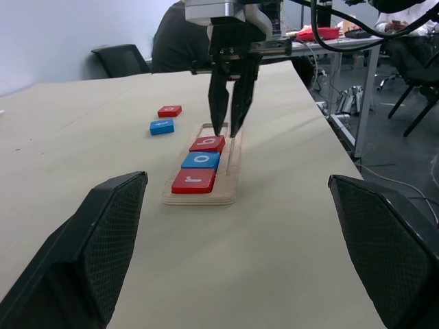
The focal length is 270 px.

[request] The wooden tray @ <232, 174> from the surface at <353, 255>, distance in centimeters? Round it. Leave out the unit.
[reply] 17
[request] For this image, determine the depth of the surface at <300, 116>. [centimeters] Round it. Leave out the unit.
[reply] 38
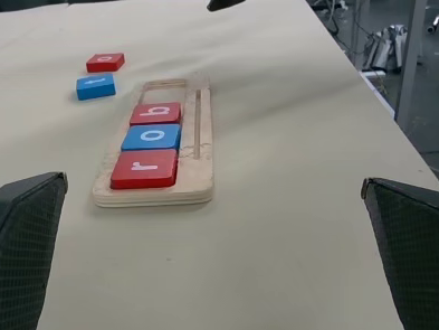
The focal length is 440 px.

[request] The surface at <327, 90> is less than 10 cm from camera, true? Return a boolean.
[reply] false
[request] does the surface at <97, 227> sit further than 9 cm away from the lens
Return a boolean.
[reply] true
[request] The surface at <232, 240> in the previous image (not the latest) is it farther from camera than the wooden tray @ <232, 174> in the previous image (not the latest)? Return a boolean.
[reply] false
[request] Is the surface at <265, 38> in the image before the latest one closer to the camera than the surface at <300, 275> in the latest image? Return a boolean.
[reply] false
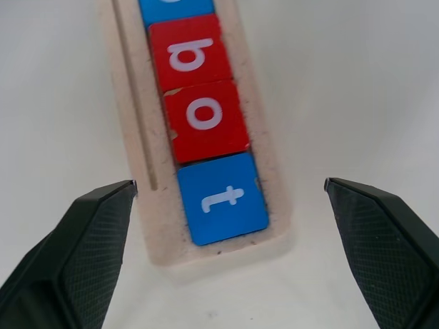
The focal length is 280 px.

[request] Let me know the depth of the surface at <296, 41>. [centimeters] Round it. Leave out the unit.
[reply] 15
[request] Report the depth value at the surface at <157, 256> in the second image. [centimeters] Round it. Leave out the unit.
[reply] 20
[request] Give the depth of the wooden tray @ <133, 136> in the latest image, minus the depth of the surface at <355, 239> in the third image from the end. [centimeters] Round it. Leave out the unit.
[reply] 4
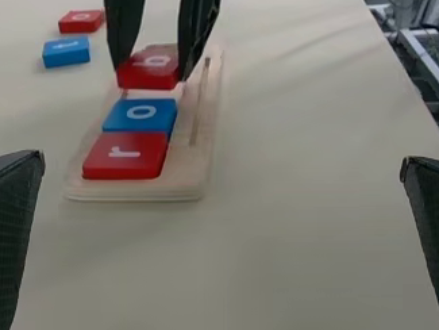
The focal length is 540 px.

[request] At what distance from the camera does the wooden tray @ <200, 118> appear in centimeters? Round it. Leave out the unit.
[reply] 28
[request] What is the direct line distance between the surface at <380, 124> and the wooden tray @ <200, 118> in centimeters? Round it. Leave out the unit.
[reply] 9
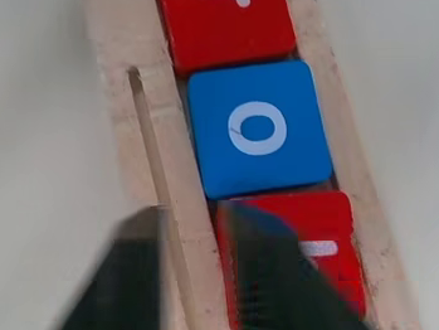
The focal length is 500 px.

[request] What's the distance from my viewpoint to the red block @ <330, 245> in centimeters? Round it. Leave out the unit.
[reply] 11
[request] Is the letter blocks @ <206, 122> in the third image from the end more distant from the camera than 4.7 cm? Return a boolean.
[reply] true
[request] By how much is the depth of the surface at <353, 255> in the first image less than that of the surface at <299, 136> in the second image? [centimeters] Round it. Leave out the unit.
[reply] 20
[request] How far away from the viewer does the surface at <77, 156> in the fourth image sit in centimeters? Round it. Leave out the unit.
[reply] 26
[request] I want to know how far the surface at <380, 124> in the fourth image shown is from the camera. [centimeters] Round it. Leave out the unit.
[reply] 27
